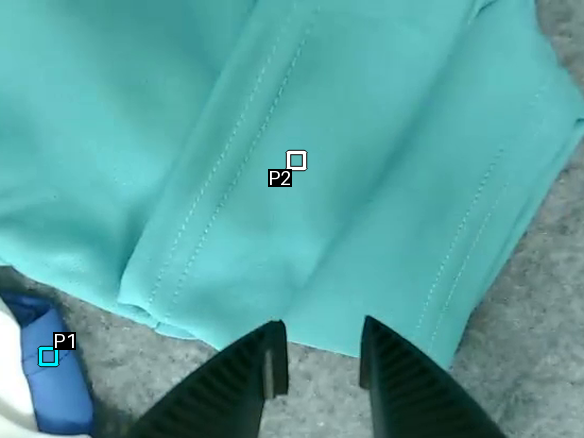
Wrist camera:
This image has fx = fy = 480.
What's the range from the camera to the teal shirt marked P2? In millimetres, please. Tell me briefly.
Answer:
The camera is 155 millimeters from the teal shirt marked P2.
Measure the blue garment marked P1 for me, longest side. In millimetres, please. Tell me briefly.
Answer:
I'd put the blue garment marked P1 at 57 millimeters.
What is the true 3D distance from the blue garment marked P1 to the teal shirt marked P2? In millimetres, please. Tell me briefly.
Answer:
approx 112 millimeters
